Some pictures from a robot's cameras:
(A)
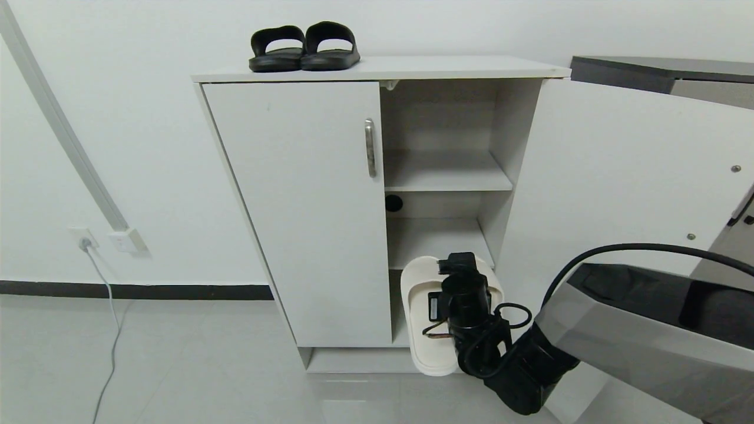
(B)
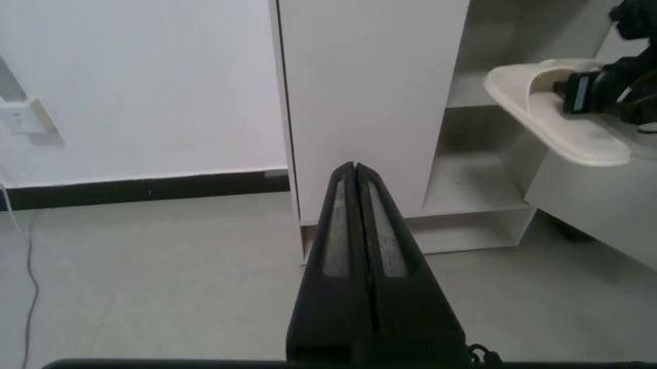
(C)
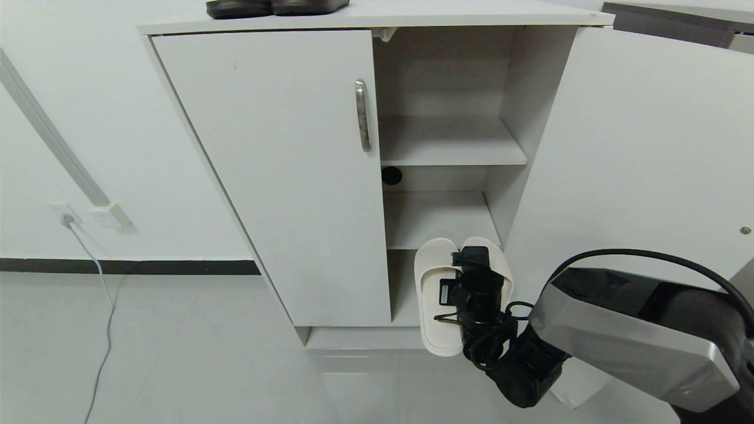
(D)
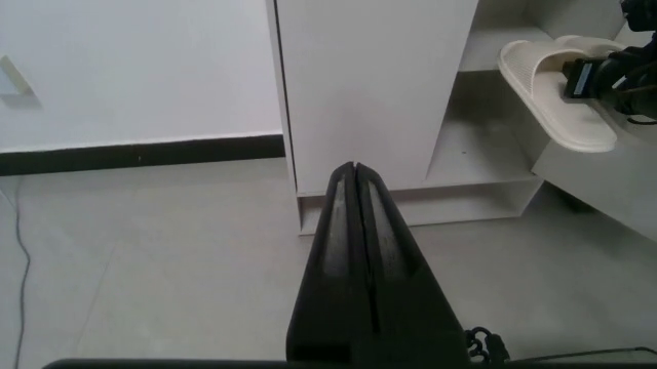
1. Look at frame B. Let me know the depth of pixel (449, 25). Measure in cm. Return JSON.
{"value_cm": 48.8}
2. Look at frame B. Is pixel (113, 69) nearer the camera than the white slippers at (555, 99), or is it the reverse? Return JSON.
{"value": "white slippers at (555, 99)"}
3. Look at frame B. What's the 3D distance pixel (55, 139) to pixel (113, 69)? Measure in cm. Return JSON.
{"value_cm": 26.7}
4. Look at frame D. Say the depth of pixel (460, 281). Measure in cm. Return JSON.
{"value_cm": 73.1}
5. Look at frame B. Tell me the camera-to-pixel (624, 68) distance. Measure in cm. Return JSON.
{"value_cm": 37.2}
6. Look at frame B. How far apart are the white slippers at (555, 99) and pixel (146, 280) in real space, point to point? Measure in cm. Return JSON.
{"value_cm": 89.0}
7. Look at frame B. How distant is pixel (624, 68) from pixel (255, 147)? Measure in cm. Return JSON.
{"value_cm": 76.3}
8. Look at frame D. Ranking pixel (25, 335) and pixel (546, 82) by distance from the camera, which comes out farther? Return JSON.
{"value": "pixel (25, 335)"}
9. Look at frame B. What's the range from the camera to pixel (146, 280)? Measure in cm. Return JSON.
{"value_cm": 79.3}
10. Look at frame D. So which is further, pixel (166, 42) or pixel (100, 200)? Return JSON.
{"value": "pixel (100, 200)"}
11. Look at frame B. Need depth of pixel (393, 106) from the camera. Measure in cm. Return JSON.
{"value_cm": 56.1}
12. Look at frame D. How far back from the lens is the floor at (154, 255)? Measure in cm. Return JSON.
{"value_cm": 76.3}
